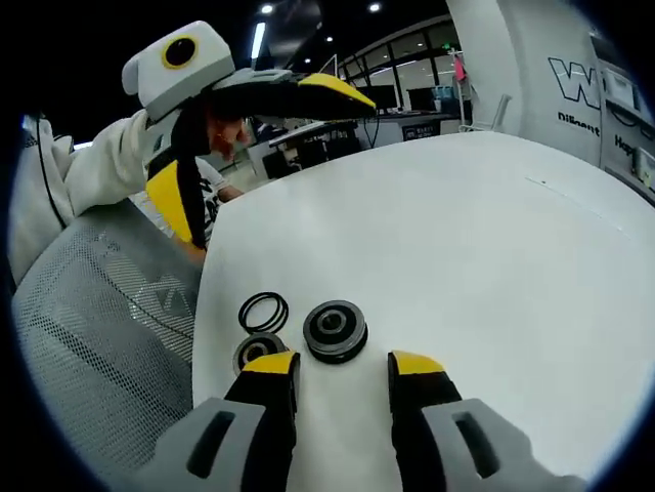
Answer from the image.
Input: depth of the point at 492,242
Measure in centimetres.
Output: 18.0 cm
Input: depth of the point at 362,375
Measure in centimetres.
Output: 11.8 cm
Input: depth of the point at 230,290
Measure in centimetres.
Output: 21.5 cm
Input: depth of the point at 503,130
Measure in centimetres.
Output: 119.3 cm
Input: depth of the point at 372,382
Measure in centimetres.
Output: 11.2 cm
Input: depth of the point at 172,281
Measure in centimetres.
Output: 23.4 cm
